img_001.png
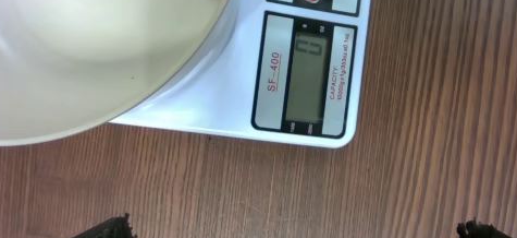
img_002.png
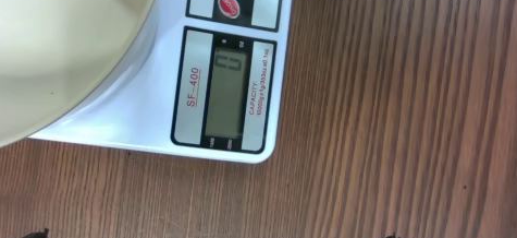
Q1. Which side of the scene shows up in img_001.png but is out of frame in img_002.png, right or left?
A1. left

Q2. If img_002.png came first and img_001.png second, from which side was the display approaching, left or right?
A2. left

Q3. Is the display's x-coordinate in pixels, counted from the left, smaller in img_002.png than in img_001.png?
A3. yes

